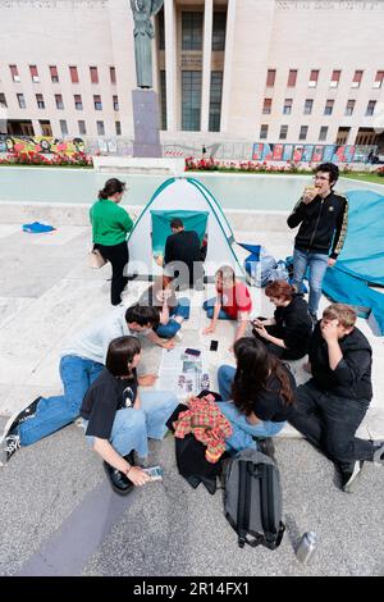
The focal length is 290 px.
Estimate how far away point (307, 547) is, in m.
1.628
